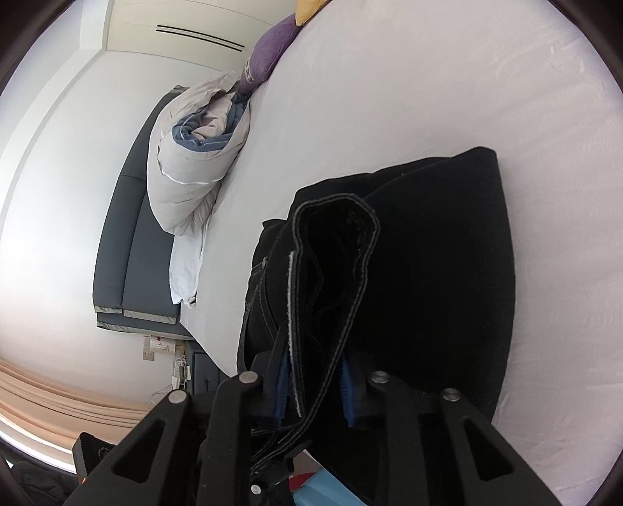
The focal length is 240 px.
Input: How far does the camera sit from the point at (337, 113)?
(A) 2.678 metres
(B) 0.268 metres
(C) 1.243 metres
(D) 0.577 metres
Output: B
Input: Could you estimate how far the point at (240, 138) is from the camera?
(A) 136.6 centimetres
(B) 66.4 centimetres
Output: B
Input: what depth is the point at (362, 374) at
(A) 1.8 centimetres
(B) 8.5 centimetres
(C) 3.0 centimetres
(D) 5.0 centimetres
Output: B
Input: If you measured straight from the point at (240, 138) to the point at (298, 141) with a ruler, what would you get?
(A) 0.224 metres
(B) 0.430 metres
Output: B
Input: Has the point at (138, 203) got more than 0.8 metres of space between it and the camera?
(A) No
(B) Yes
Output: B
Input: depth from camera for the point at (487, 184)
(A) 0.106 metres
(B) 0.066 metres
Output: A
